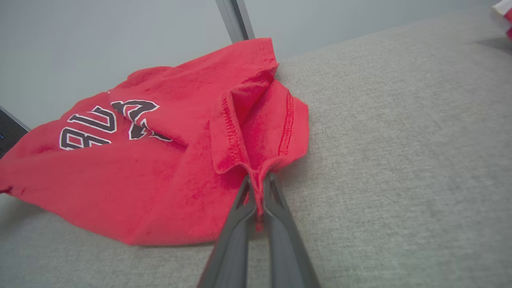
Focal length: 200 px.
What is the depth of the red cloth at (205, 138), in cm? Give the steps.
Physical span ≈ 20.6 cm
Edge pixels: (60, 215), (290, 94)
Apparent span = √((290 - 60)² + (215 - 94)²) = 260 px
Distance from the camera = focal length · physical span / apparent span = 200 · 20.6 / 260 = 15.8 cm
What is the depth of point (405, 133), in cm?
12.0
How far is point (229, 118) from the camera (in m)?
0.133
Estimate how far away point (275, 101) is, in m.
0.163
